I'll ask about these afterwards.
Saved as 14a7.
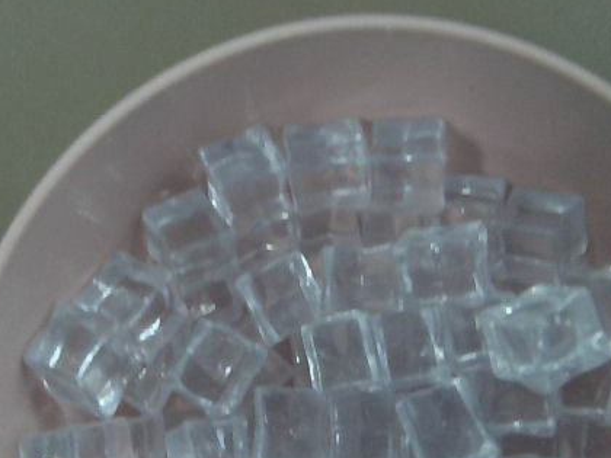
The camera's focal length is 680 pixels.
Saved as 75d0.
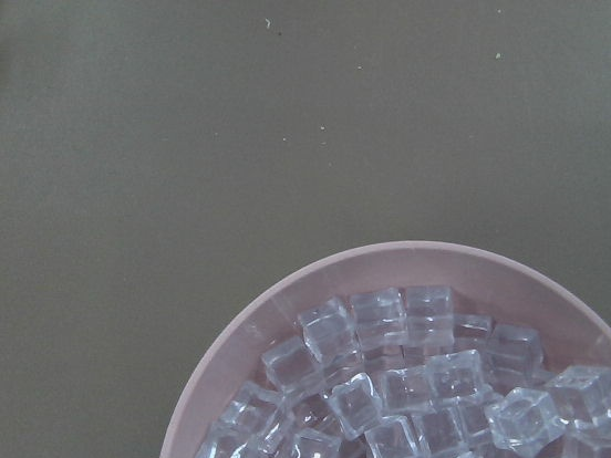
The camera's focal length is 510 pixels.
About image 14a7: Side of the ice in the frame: right.
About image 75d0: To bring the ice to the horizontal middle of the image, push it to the left.
